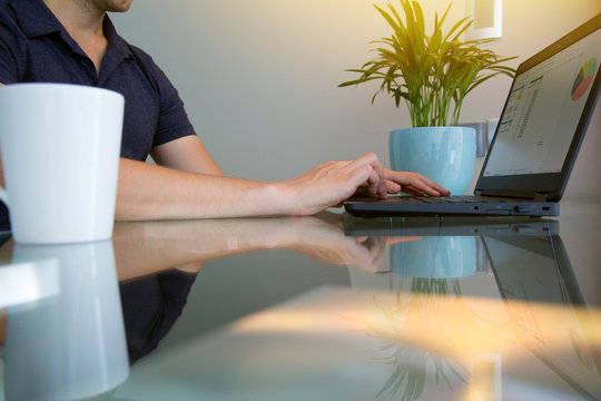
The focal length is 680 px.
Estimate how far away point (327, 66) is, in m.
1.312
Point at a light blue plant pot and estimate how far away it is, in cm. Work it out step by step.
Position in the image: (435, 154)
Endpoints: (388, 142), (474, 164)
Apparent size = sqrt((474 - 388)^2 + (164 - 142)^2) = 89 px
Actual size ≈ 12.8 cm
Distance from the camera = focal length * actual size / apparent size = 680 * 12.8 / 89 = 97.8 cm
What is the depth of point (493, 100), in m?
1.204
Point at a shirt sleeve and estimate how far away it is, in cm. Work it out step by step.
Position in the image: (167, 104)
Endpoints: (138, 48), (178, 137)
Apparent size = sqrt((178 - 138)^2 + (137 - 48)^2) = 98 px
Actual size ≈ 16.0 cm
Distance from the camera = focal length * actual size / apparent size = 680 * 16.0 / 98 = 111.0 cm
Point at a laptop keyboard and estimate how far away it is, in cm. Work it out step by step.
Position in the image: (449, 198)
Endpoints: (388, 198), (523, 199)
Apparent size = sqrt((523 - 388)^2 + (199 - 198)^2) = 135 px
Actual size ≈ 15.0 cm
Distance from the camera = focal length * actual size / apparent size = 680 * 15.0 / 135 = 75.6 cm
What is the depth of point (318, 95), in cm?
132.3
